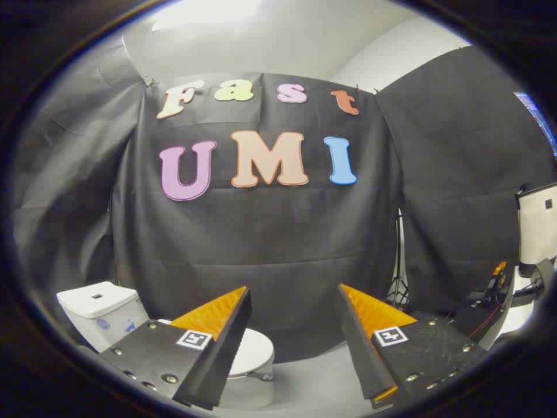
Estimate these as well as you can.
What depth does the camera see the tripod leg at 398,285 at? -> 0.916 m
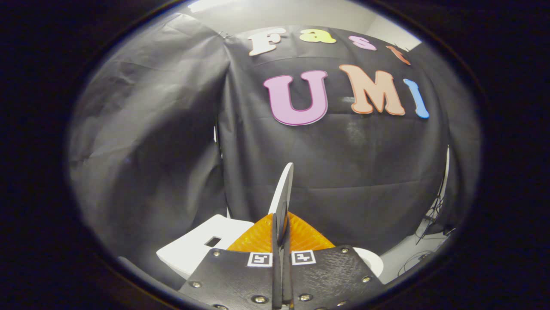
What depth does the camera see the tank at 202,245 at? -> 0.277 m
